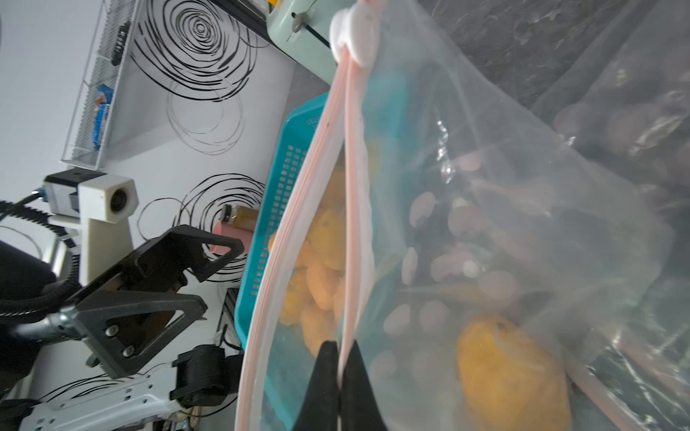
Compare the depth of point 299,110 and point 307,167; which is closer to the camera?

point 307,167

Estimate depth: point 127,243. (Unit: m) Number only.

0.235

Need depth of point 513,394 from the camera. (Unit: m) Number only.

0.166

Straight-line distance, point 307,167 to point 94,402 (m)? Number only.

0.544

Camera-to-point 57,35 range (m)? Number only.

0.486

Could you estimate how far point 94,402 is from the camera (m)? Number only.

0.370

